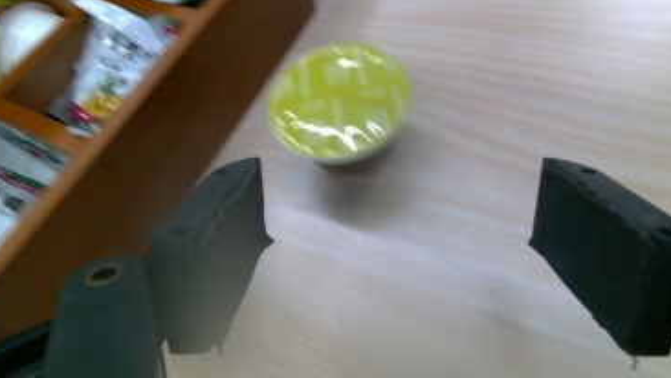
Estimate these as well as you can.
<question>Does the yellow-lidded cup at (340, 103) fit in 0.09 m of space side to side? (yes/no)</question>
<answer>yes</answer>
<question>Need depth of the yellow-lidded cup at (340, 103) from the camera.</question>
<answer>~14.7 cm</answer>
